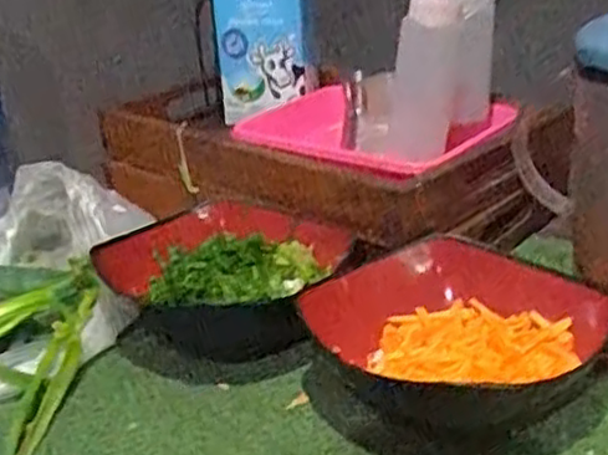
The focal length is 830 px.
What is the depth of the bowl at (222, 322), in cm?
67.6
